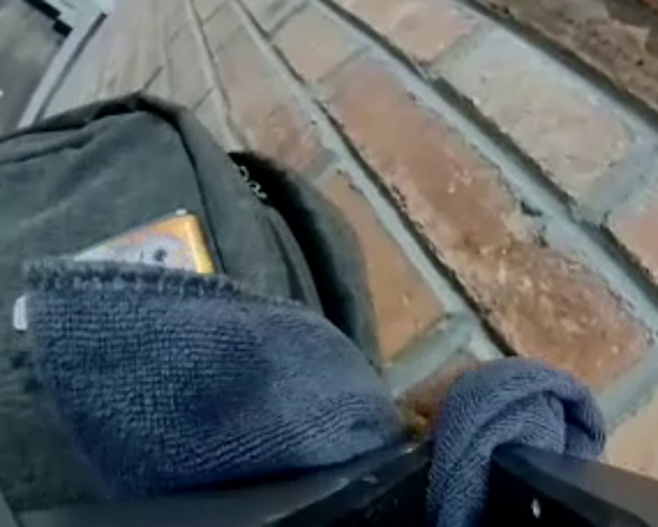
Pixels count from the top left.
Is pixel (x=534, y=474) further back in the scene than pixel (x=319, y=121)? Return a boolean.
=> false
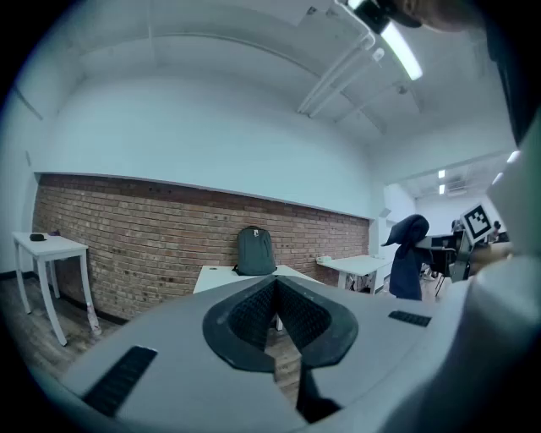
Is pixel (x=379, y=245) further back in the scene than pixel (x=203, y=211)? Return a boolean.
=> true
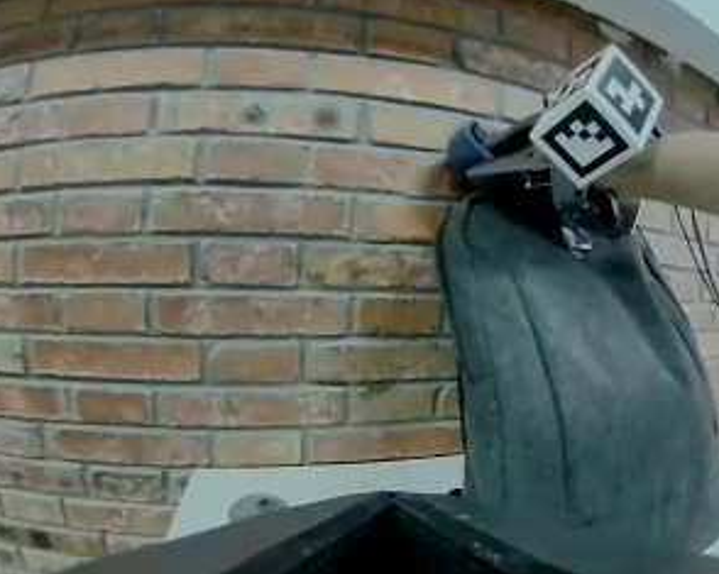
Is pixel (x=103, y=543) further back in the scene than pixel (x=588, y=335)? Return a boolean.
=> true
